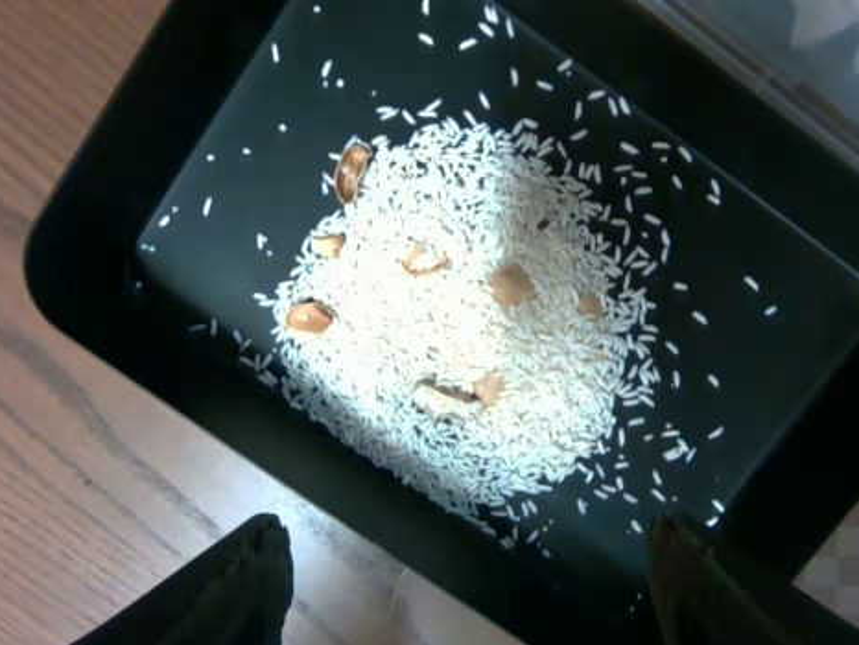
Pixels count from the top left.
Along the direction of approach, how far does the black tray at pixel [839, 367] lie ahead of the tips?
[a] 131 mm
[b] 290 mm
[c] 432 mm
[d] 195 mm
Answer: [a] 131 mm
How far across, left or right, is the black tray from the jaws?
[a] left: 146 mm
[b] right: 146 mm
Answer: [b] right: 146 mm
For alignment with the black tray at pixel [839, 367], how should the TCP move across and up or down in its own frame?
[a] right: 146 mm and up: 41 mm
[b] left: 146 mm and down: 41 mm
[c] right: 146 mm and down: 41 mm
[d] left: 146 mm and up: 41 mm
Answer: [c] right: 146 mm and down: 41 mm
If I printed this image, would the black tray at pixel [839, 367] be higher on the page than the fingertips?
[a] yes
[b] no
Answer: [a] yes
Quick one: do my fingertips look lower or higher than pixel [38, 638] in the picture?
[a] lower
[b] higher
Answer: [b] higher
